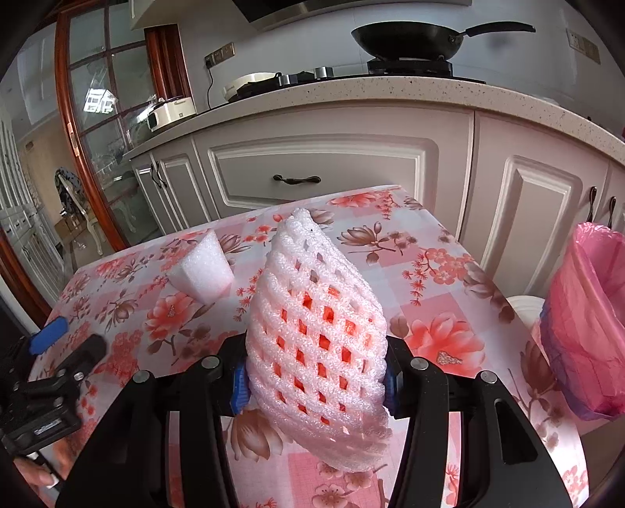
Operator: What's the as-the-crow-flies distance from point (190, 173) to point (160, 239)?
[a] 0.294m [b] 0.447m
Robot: b
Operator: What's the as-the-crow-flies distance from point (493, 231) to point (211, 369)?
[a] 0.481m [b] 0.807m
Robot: a
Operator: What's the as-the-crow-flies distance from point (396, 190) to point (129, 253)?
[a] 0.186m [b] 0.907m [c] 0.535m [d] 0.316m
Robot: c
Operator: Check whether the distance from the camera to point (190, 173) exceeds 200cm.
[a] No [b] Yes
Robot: a
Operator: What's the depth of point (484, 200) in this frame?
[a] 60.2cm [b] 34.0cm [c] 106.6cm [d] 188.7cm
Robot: b
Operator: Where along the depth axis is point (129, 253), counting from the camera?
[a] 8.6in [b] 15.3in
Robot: b
